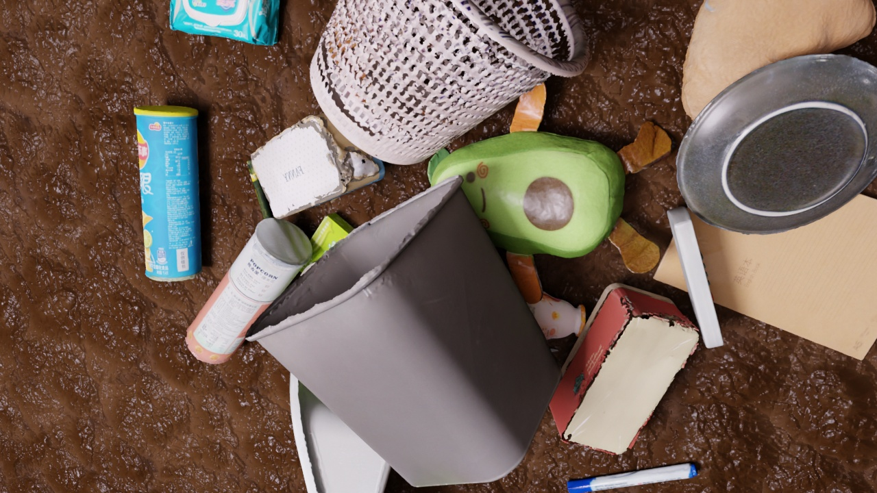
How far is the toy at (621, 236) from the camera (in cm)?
63.2
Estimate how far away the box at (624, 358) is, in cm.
64.5
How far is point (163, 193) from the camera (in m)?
0.749
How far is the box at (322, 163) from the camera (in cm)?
68.4
